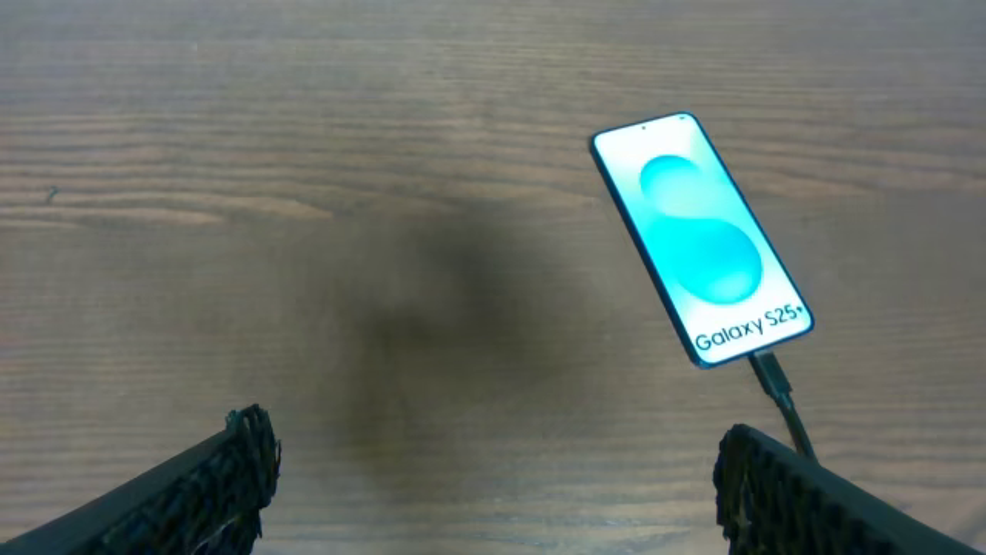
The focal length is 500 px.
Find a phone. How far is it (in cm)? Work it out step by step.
Position in the image: (731, 295)
Endpoints: (647, 121), (757, 349)
Size in pixels = sqrt((757 - 647)^2 + (349 - 121)^2) = 253 px
Real size ≈ 15.7 cm
Depth = focal length * real size / size in pixels = 500 * 15.7 / 253 = 31.0 cm
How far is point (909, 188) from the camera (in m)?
0.33
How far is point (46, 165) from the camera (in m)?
0.29
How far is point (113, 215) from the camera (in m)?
0.28
